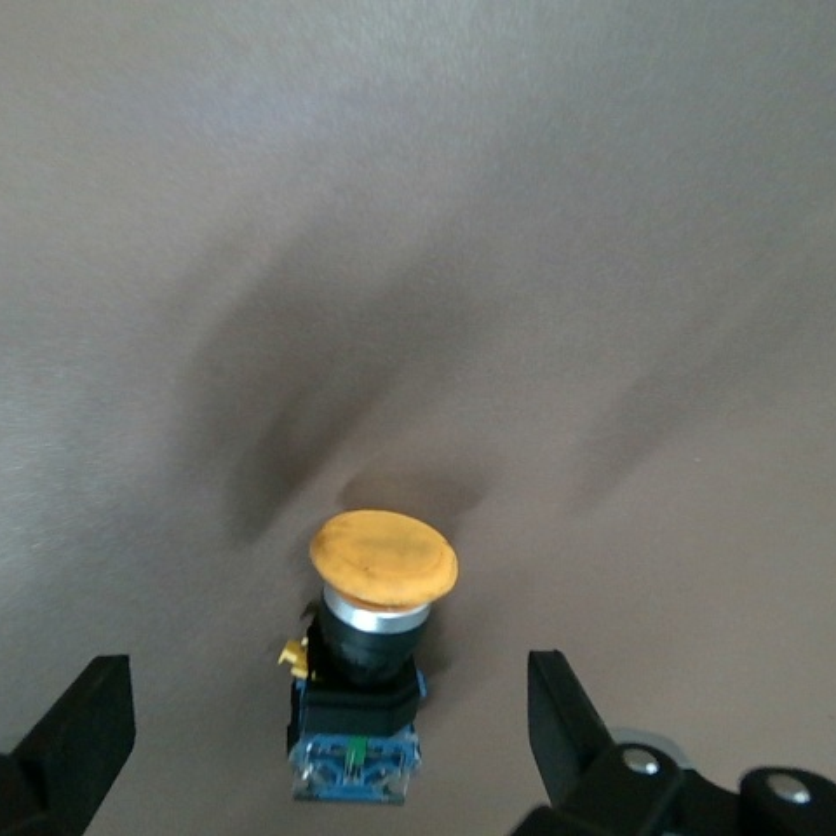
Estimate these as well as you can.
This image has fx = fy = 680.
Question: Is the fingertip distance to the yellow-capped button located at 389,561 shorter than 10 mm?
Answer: No.

